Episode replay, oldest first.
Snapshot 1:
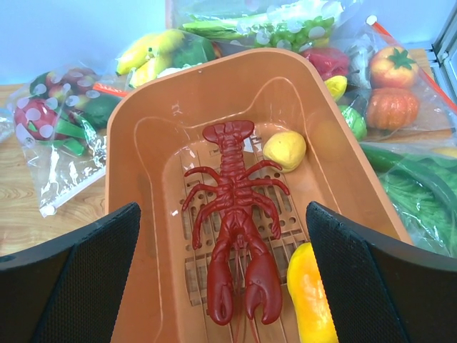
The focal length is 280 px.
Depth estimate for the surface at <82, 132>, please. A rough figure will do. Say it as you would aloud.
Fifty-two centimetres
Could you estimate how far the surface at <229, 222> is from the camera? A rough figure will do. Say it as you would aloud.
Thirty-eight centimetres
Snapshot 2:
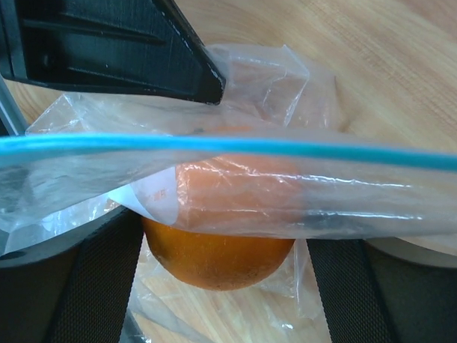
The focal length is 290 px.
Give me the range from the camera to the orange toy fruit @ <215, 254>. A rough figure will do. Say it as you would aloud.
Eleven centimetres
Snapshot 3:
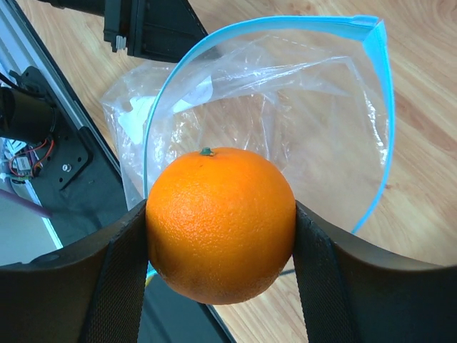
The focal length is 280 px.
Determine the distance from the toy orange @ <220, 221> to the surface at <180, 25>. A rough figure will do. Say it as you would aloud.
Nineteen centimetres
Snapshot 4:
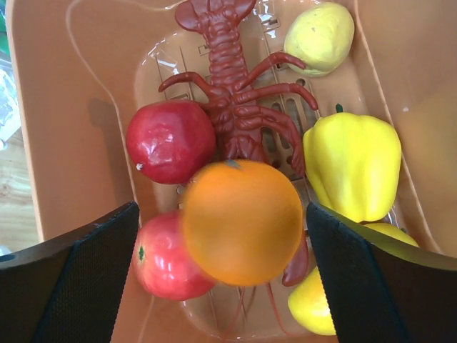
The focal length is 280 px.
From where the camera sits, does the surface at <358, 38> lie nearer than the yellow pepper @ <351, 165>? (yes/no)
No
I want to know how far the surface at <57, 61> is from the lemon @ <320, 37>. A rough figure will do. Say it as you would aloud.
Twenty-two centimetres
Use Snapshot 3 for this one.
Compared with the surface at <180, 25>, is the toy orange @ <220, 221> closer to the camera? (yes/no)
Yes
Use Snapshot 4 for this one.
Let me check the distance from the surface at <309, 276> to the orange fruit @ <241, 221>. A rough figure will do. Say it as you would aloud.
Eleven centimetres
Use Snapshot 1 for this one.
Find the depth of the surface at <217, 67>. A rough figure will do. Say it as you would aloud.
Thirty-seven centimetres
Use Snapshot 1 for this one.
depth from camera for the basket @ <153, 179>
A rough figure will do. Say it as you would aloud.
Forty-three centimetres
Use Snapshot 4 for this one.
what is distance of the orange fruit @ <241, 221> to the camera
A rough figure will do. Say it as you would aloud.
Eighteen centimetres
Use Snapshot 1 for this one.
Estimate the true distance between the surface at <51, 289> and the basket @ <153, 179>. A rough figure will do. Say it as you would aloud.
Thirty-seven centimetres
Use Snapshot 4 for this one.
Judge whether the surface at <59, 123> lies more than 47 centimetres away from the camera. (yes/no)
No
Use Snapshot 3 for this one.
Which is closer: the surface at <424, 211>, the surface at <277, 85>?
The surface at <424, 211>
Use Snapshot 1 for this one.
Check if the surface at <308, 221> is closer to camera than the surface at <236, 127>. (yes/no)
Yes
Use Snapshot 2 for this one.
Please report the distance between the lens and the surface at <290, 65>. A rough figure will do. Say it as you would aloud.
Sixteen centimetres
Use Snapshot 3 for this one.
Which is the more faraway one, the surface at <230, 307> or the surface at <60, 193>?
The surface at <60, 193>
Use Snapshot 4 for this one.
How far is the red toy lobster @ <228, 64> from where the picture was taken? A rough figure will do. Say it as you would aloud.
Twenty-seven centimetres
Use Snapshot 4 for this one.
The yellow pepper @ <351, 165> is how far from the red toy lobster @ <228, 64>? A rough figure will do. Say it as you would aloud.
Fifteen centimetres
